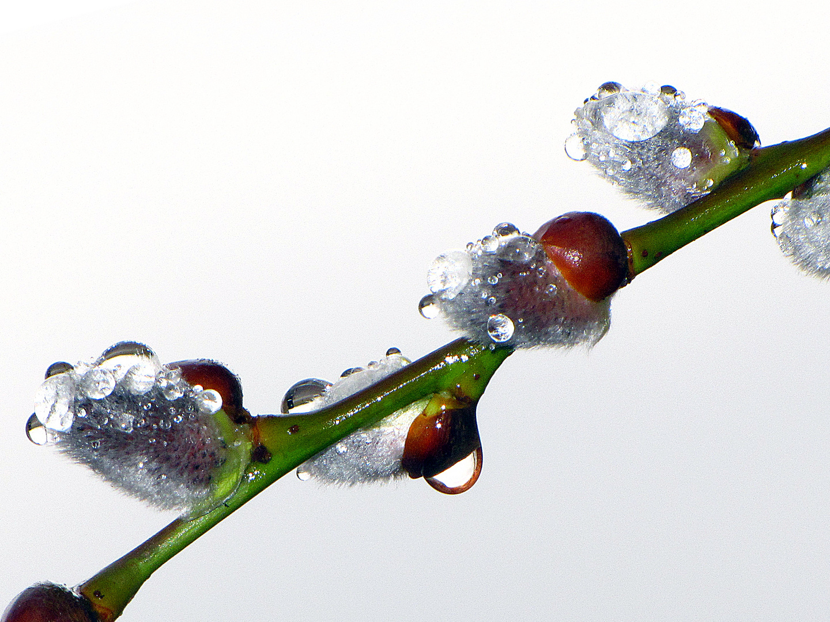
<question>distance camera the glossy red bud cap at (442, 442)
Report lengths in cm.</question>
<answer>7.4</answer>
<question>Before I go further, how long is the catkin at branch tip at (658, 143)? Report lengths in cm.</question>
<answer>1.1</answer>
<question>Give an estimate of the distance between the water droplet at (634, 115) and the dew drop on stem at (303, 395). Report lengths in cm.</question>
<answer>2.8</answer>
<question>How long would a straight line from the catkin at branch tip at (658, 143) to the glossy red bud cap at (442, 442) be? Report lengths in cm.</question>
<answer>2.3</answer>
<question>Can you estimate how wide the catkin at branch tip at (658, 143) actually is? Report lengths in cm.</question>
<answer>0.7</answer>
